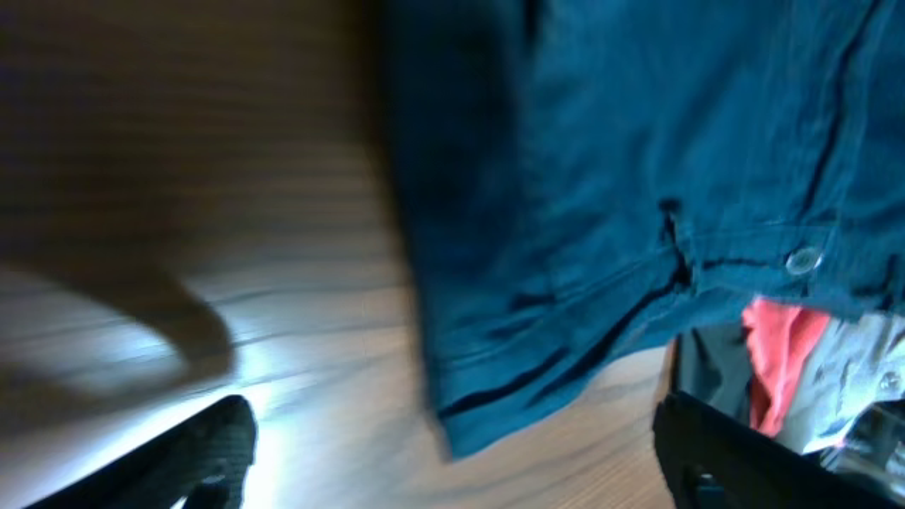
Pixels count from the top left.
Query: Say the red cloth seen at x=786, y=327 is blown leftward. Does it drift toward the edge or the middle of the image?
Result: The middle
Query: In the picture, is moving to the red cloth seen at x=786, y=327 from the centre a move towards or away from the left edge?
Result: Away from
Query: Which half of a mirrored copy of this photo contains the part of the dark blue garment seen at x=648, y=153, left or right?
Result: Left
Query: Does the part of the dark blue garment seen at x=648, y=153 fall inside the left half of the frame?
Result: No
